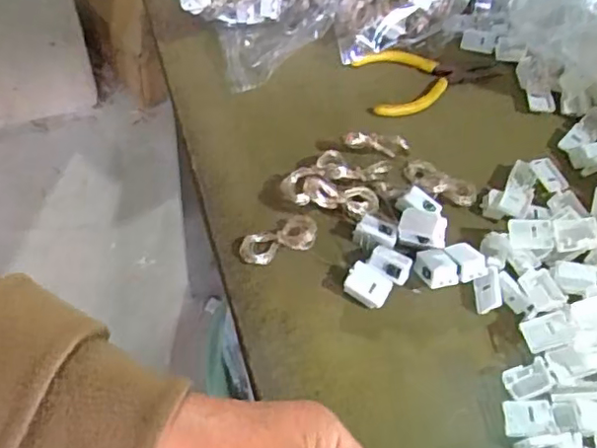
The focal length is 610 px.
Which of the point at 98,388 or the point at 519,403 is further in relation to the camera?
the point at 519,403

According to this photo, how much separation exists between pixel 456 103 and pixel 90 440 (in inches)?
14.22

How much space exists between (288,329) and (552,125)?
0.269 m

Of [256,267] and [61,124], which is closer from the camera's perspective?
[256,267]

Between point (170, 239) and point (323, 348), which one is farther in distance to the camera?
point (170, 239)

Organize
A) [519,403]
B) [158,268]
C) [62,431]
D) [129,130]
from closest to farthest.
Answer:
1. [62,431]
2. [519,403]
3. [158,268]
4. [129,130]

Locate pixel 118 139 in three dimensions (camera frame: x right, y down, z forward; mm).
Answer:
(-374, -176, 1264)

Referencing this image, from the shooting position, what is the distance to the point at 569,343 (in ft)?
1.151

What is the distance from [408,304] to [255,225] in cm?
11.1

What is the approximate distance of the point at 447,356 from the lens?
367 millimetres

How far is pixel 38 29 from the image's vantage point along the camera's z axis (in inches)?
42.48

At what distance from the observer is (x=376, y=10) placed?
1.518 feet

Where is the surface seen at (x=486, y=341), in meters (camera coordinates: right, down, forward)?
(0.116, 0.073, 0.374)

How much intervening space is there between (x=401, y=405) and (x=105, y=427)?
0.179 meters

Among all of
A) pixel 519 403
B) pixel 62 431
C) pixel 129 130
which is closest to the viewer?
pixel 62 431

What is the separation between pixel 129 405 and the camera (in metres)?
0.234

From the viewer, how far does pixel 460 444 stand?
340mm

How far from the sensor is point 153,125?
4.251 ft

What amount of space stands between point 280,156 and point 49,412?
0.246 m

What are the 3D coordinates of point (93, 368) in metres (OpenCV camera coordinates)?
(-0.083, 0.058, 0.245)

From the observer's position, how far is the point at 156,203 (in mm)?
1173

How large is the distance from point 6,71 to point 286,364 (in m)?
1.003

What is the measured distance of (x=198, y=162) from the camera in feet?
1.388
